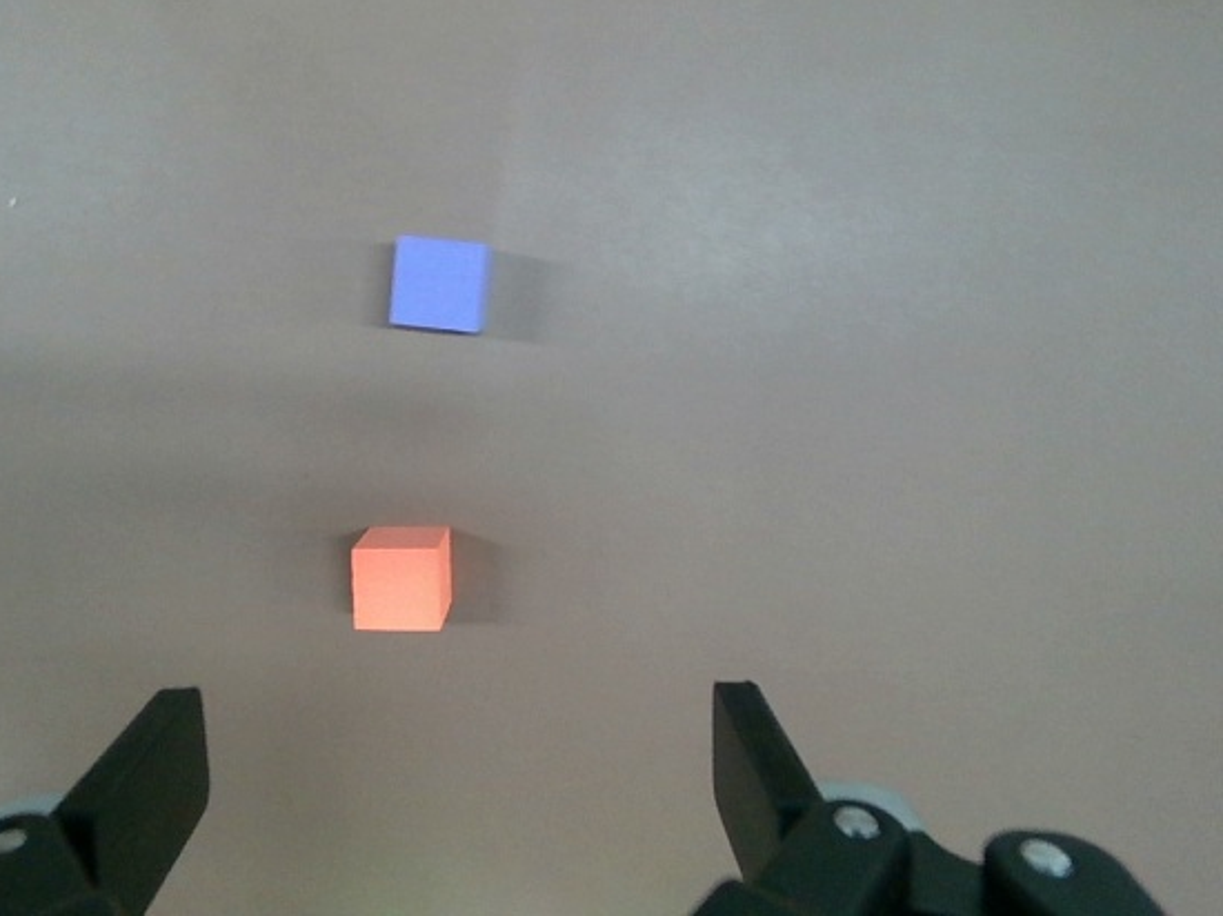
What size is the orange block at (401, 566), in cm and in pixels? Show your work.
True span ~ 7.4 cm
Endpoints: (401, 528), (401, 630)
Span in pixels = 630 - 528 = 102 px
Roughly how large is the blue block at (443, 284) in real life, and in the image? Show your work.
True span ~ 6.3 cm
Endpoints: (393, 279), (486, 289)
Span in pixels = sqrt((486 - 393)**2 + (289 - 279)**2) = 94 px
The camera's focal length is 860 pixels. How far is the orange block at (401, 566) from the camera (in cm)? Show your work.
Distance from the camera = focal length * true span / span in pixels = 860 * 7.4 / 102 = 62.4 cm
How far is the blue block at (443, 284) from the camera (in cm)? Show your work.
Distance from the camera = focal length * true span / span in pixels = 860 * 6.3 / 94 = 57.6 cm
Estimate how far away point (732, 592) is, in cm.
65.8
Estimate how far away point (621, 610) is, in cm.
66.4
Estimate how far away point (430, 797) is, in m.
0.690
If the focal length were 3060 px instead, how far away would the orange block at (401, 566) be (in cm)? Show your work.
Distance from the camera = focal length * true span / span in pixels = 3060 * 7.4 / 102 = 222.0 cm
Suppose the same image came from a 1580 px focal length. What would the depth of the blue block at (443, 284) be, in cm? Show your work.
Distance from the camera = focal length * true span / span in pixels = 1580 * 6.3 / 94 = 105.9 cm
